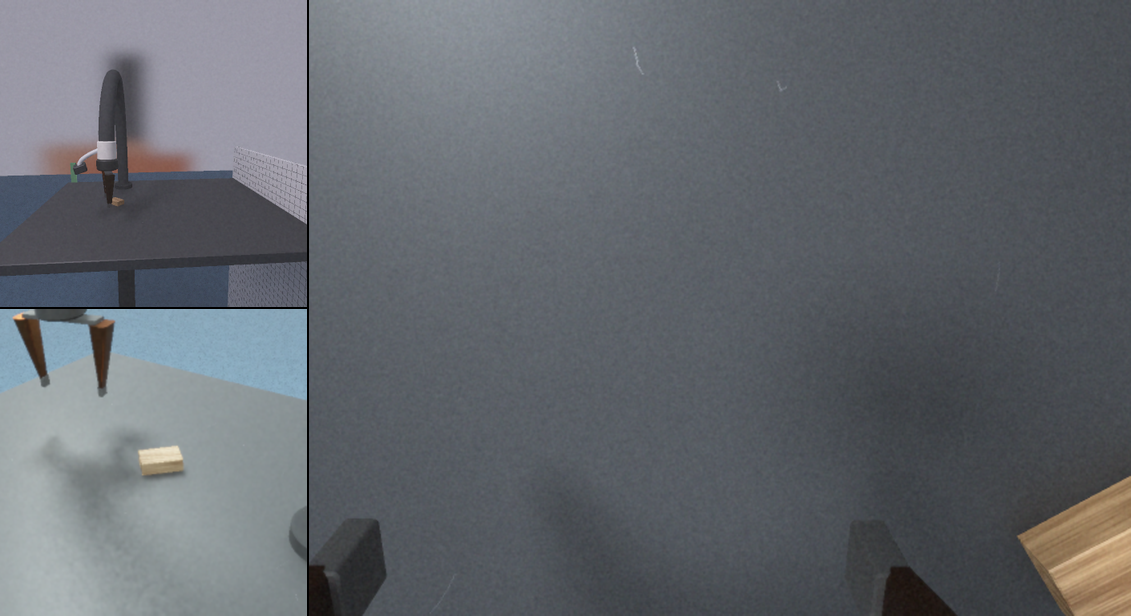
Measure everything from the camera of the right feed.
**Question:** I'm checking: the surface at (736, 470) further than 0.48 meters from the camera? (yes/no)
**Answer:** No

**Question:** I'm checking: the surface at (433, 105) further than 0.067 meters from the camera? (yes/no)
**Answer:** Yes

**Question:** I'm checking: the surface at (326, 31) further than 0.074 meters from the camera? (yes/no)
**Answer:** Yes

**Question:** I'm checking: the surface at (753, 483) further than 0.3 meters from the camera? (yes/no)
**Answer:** No

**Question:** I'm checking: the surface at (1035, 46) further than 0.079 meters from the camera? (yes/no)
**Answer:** Yes

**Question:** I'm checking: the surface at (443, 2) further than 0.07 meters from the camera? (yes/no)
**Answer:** Yes

